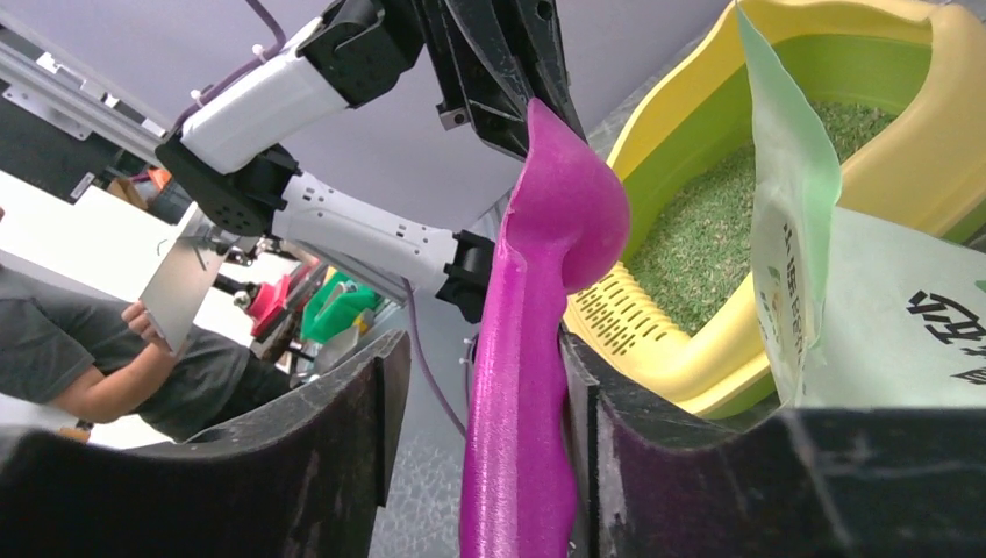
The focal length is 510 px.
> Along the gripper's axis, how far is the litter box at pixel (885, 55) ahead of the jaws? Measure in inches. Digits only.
12.4
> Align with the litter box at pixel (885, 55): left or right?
right
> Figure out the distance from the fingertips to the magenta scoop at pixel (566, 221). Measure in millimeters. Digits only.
49
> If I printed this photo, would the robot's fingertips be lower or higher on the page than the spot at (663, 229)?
lower
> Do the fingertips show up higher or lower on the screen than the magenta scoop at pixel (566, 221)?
lower
